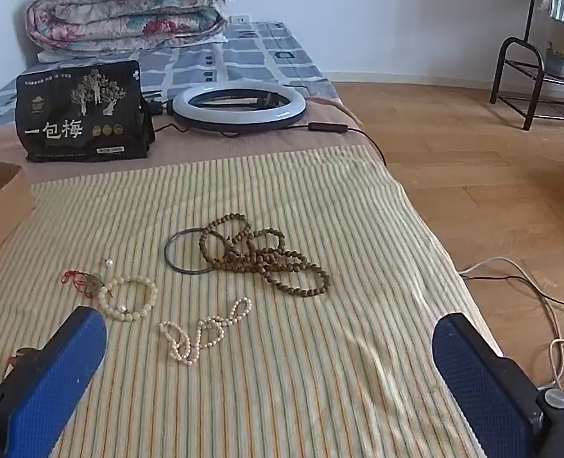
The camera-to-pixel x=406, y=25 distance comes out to 172cm.
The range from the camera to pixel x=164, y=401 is 29cm.
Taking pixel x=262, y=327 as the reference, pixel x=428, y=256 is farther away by 9cm.
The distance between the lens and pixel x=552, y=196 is 112cm.
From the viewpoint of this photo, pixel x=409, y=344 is 34cm away.
